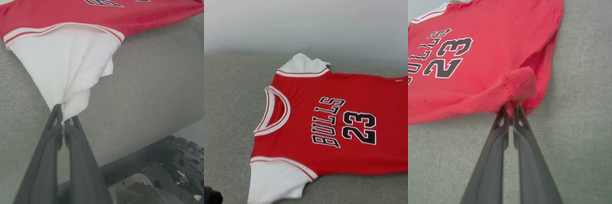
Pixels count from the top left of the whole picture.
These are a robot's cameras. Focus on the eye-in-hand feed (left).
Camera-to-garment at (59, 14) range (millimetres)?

190 millimetres

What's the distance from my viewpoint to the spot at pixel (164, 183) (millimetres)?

522 millimetres

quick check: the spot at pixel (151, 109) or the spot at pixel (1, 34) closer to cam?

The spot at pixel (1, 34)

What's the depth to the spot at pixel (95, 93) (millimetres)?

209 millimetres

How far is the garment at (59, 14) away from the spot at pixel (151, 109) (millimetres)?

215 millimetres

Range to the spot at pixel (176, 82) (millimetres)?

302 millimetres

